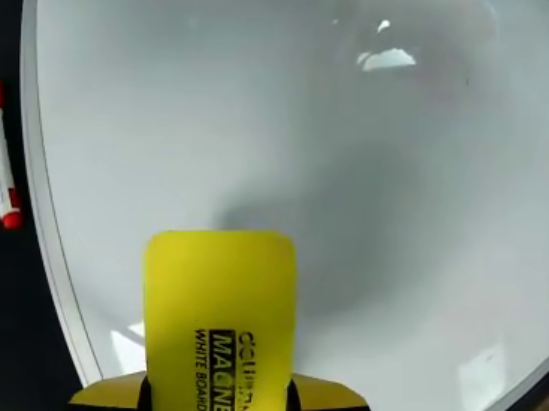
[request] Distance from camera: which is greater, the whiteboard @ 258,72 or the eraser @ 220,341?
(A) the eraser
(B) the whiteboard
[reply] B
[request] What's the camera depth reading for the marker @ 0,153?
(A) 8 centimetres
(B) 2 centimetres
(C) 3 centimetres
(D) 17 centimetres
[reply] D
[request] How far off is the point at 299,172 from whoever took this picture?
(A) 40 centimetres
(B) 19 centimetres
(C) 27 centimetres
[reply] B
[request] I'm trying to figure out if the point at 225,295 or the point at 358,183 is closer to the camera. Which?
(A) the point at 225,295
(B) the point at 358,183
[reply] A
[request] How far back from the lens is the point at 142,90?
(A) 9 centimetres
(B) 19 centimetres
(C) 4 centimetres
[reply] B
[request] So how far away from us is the point at 313,289 in this picture?
(A) 4 centimetres
(B) 9 centimetres
(C) 18 centimetres
[reply] C
